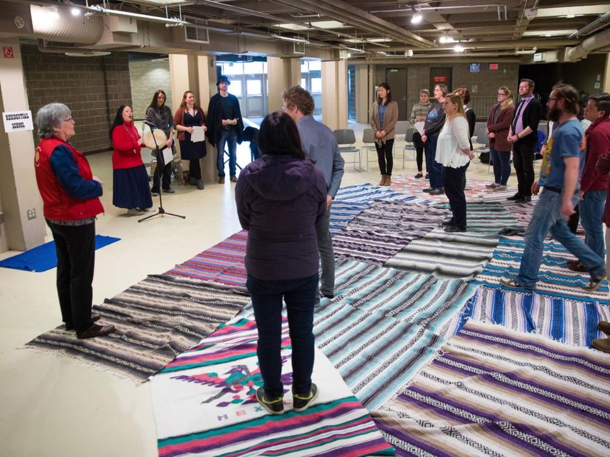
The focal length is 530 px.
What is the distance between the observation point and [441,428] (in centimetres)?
254

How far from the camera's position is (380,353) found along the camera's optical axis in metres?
3.25

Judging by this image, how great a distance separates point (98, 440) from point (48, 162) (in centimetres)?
165

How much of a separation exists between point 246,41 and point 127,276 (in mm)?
5521

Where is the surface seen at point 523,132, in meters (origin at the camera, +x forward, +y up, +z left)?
(6.58, 1.20, -2.72)

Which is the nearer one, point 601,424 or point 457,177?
point 601,424

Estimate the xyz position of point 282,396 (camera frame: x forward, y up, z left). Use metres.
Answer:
(2.70, -0.85, 0.11)

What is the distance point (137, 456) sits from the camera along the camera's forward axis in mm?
2496

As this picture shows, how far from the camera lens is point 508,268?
4.57m

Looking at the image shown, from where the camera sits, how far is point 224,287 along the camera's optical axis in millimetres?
4337

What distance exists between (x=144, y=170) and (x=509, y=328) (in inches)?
192

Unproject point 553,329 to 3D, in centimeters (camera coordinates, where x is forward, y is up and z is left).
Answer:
(348, -67, -164)

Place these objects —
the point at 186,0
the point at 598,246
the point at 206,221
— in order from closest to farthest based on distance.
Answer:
the point at 598,246 < the point at 186,0 < the point at 206,221

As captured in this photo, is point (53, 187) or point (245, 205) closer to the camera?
point (245, 205)

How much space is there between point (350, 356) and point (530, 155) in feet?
15.3

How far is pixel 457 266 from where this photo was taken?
184 inches

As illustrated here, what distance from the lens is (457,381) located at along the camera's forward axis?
2.93 meters

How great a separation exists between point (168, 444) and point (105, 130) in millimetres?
11594

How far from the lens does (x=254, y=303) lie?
8.25 ft

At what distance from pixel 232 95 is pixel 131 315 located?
5.45 m

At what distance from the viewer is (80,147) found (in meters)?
12.1

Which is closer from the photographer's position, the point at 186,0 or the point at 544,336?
the point at 544,336

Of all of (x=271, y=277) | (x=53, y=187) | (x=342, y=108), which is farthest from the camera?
(x=342, y=108)
